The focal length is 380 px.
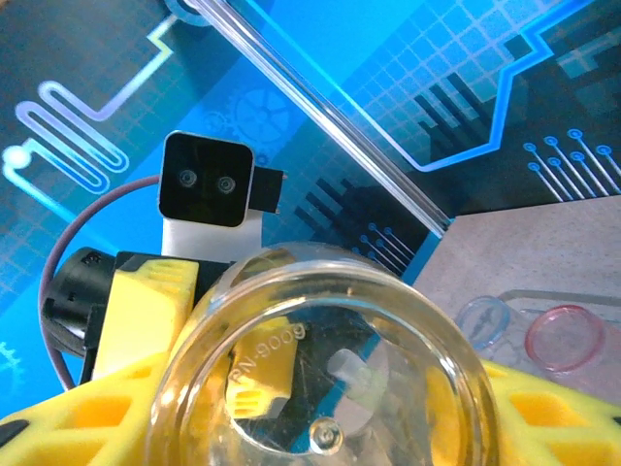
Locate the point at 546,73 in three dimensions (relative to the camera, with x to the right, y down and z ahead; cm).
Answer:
(30.5, -21.2, 48.7)

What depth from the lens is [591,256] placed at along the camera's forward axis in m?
0.527

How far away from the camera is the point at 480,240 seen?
2.481ft

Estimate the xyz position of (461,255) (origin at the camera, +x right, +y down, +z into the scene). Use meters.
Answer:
(0.304, 0.038, 0.771)

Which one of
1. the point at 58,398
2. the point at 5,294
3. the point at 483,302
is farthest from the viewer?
the point at 5,294

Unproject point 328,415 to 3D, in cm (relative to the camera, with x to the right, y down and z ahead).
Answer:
(0.4, 3.9, 8.3)

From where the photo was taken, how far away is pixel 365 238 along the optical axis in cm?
89.5

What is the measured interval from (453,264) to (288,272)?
2.470 ft

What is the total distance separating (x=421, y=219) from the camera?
3.084 ft

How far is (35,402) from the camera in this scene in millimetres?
662

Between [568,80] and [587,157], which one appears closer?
[568,80]

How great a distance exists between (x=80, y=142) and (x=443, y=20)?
0.649m

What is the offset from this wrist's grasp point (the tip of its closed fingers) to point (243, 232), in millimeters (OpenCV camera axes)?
(-36, -37, 99)

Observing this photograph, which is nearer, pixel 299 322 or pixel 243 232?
pixel 299 322

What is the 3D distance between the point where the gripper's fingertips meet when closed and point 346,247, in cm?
78.9

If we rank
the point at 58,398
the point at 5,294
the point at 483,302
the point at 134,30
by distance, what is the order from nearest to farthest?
the point at 58,398
the point at 483,302
the point at 5,294
the point at 134,30

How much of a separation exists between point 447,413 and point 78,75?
0.845 meters

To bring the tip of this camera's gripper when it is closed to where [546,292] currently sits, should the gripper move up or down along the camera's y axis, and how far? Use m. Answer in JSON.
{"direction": "down", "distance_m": 0.046}

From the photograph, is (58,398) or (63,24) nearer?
(58,398)

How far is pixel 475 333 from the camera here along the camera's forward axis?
0.378 metres

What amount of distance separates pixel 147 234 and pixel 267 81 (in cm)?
41.2

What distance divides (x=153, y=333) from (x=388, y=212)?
85.3 cm

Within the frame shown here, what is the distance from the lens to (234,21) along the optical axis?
78.6 cm

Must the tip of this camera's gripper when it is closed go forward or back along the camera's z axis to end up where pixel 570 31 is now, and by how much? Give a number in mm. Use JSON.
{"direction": "forward", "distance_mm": 340}

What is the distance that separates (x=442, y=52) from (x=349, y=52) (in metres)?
0.185

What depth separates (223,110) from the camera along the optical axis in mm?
792

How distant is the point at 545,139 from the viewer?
0.570 m
